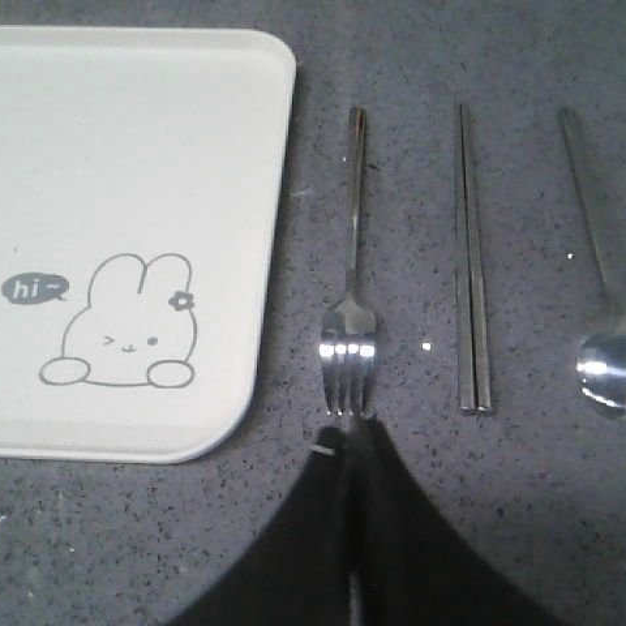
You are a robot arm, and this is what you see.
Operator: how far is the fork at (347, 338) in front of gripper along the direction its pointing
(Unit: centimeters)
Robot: 16.7 centimeters
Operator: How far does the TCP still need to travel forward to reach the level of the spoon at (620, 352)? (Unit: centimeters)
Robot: 16.2 centimeters
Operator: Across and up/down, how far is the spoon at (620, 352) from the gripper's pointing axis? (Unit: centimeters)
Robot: 11.9 centimeters to the right; 5.2 centimeters down
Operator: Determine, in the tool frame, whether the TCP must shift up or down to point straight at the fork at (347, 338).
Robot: down
